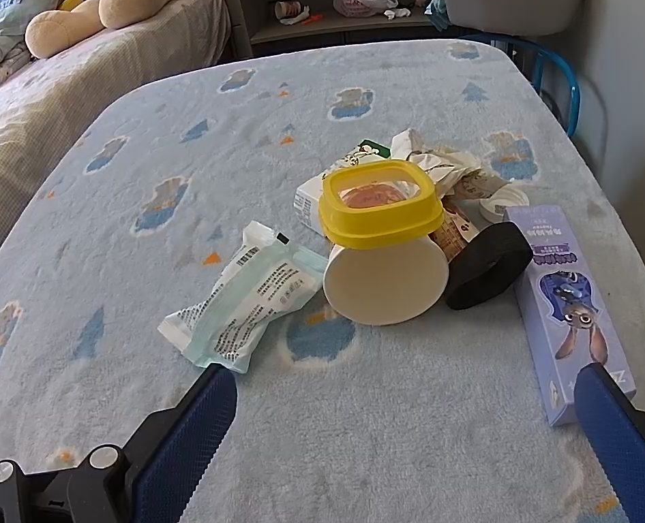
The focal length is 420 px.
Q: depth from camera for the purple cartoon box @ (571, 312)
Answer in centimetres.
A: 20.3 centimetres
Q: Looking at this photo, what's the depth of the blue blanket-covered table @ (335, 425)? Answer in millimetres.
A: 224 millimetres
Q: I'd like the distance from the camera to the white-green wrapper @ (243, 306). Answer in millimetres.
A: 258 millimetres
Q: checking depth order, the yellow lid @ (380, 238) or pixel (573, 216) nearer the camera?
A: the yellow lid @ (380, 238)
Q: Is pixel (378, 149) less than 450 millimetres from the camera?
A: yes
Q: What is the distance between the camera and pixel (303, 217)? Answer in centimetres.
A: 33.6 centimetres
